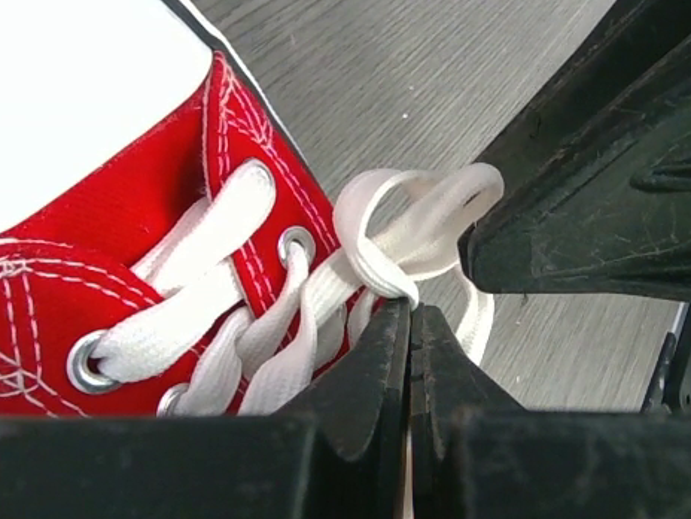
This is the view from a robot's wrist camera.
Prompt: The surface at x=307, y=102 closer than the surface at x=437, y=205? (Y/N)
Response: N

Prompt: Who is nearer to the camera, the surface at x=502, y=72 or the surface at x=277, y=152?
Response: The surface at x=277, y=152 sits closer.

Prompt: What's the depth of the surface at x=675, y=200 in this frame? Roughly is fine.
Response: 106 mm.

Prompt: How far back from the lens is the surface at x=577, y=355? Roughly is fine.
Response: The camera is 302 mm from the surface at x=577, y=355.

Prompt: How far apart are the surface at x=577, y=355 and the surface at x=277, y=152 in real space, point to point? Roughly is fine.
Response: About 218 mm apart.

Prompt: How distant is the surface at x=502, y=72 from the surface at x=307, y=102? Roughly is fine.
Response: It's about 116 mm.

